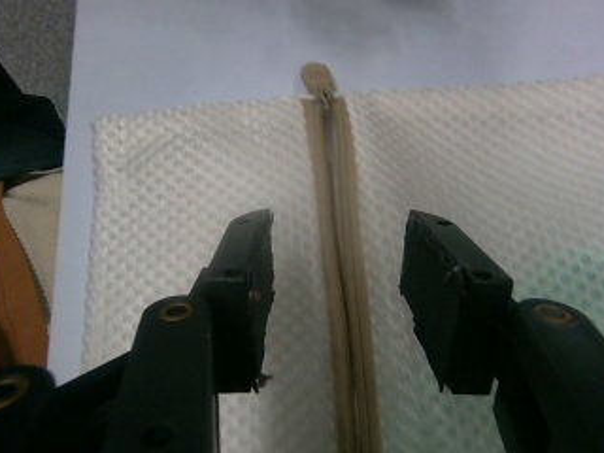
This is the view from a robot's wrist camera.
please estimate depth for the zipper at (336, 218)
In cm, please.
13.7
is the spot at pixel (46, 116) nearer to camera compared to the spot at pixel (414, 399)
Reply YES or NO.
NO
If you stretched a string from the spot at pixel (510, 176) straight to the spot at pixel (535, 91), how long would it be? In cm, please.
3.4
